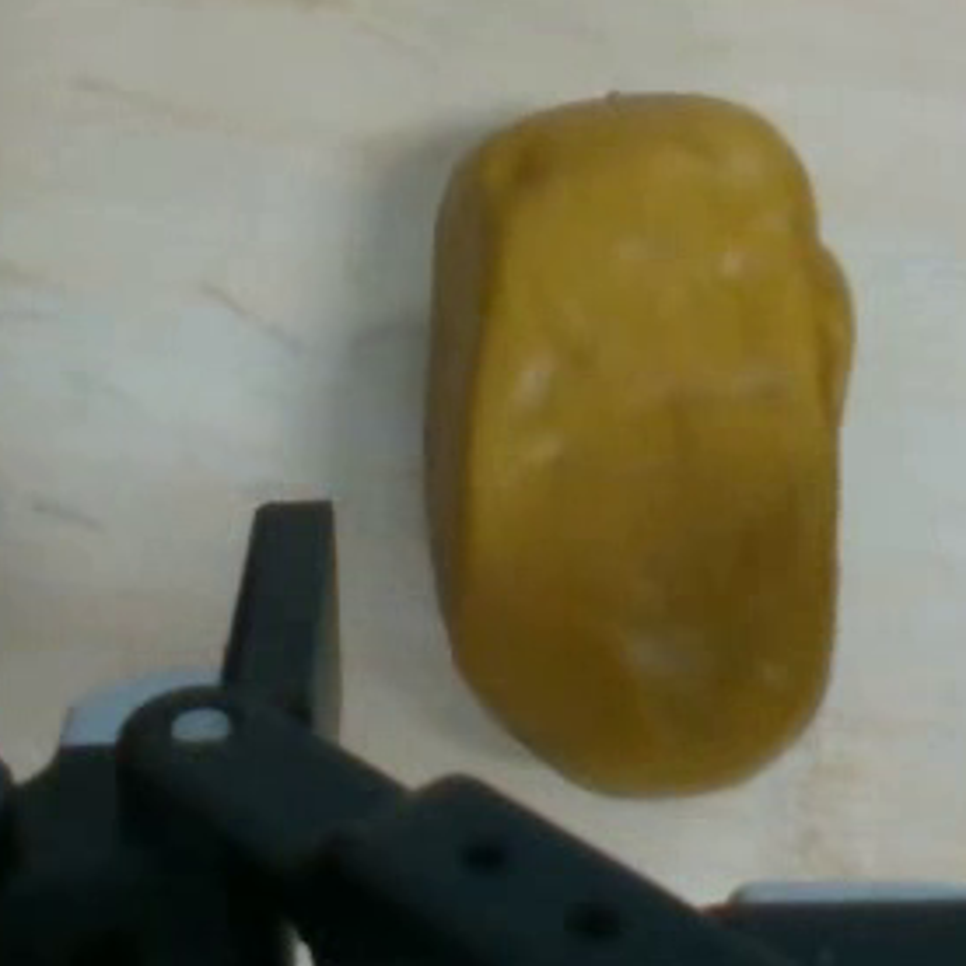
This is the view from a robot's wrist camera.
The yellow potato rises 4.9 cm from the table.
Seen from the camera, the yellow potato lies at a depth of 26.4 cm.
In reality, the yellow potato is 5.3 cm wide.
